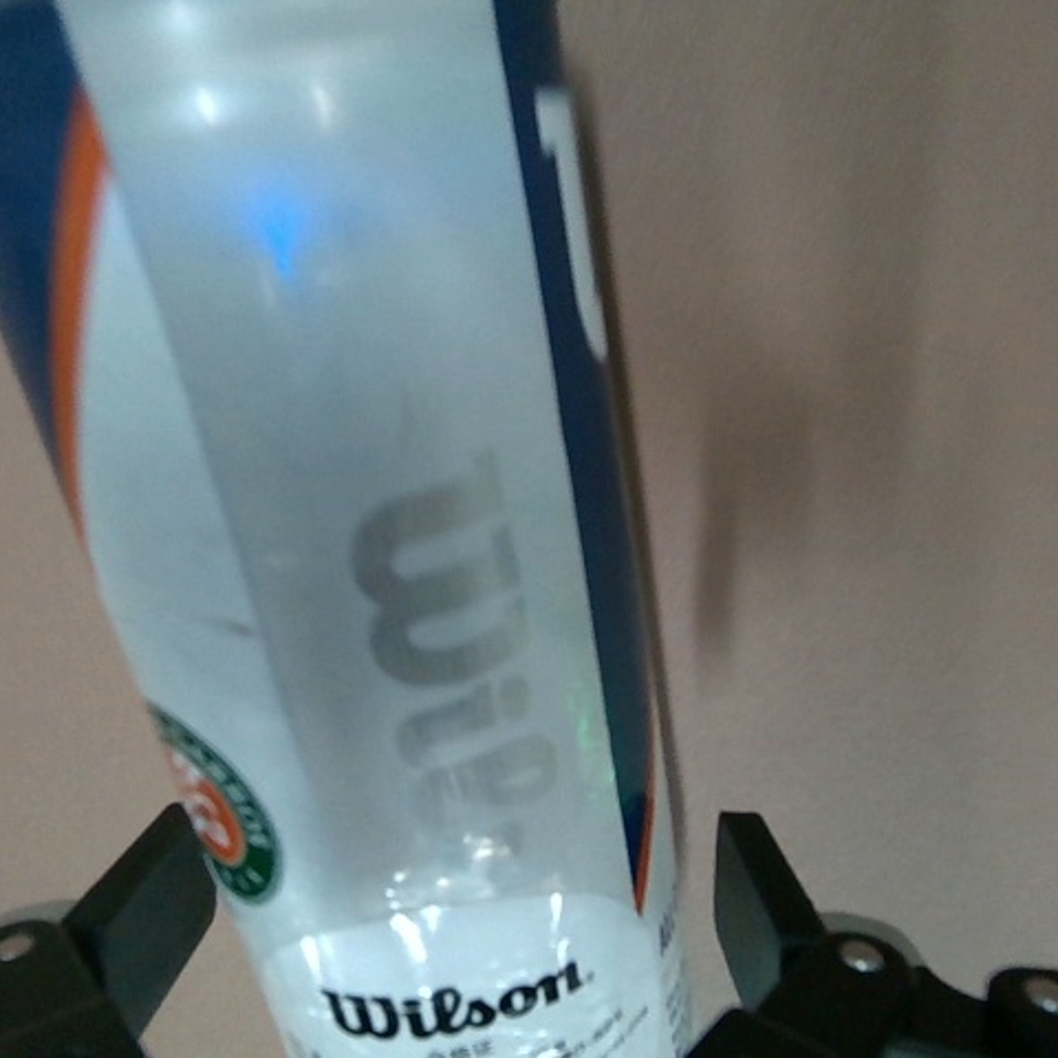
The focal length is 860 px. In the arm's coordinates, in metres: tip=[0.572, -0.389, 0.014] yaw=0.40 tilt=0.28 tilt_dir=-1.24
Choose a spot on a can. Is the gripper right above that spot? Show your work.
Can: pixel (300, 309)
Going straight down, the gripper lands at: (475, 780)
Offset right in the picture ≈ -0.007 m
Offset up in the picture ≈ 0.109 m
Picture right, in the arm's axes = (cos(yaw), sin(yaw)) = (cos(0.40), sin(0.40)) = (0.921, 0.389)
Picture up, in the arm's axes = (-sin(yaw), cos(yaw)) = (-0.389, 0.921)
Move = offset right · picture right + offset up · picture up = -0.007 · (0.921, 0.389) + 0.109 · (-0.389, 0.921) = (-0.049, 0.098) m
Target = tip + move = (0.572, -0.389) + (-0.049, 0.098) = (0.523, -0.291) m
Distance to move = √((-0.049)² + 0.098²) = 0.110 m
Lined up (within 0.02 m)? 0.110 ≥ 0.02, so no
